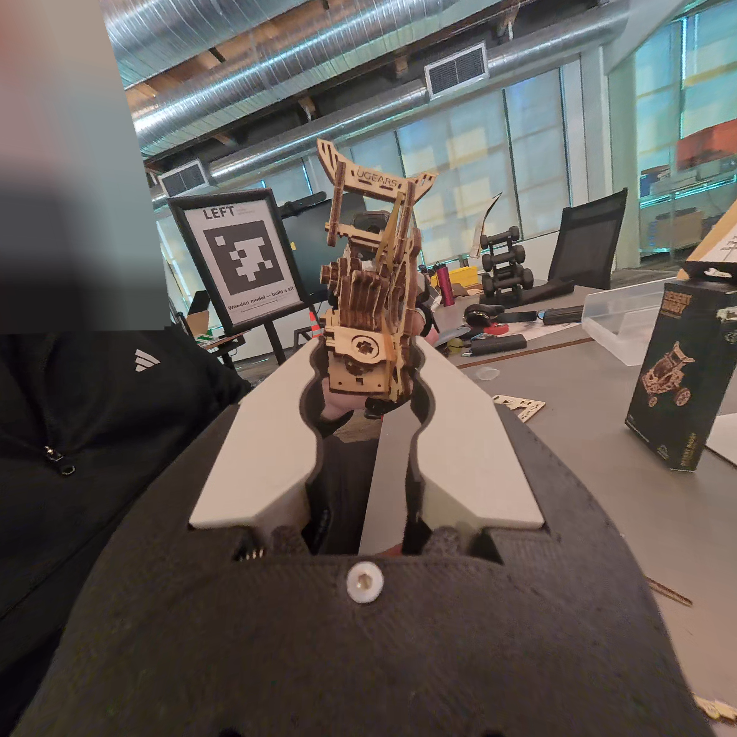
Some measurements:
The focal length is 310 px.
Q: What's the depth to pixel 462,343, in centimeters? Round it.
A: 86
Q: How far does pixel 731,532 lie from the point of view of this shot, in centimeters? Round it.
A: 25
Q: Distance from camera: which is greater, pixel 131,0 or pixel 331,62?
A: pixel 331,62
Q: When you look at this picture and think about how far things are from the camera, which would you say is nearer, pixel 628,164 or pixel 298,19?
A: pixel 298,19
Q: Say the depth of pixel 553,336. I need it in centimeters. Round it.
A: 79
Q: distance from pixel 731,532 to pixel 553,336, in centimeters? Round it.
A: 60
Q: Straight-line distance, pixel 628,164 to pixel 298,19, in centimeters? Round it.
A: 420
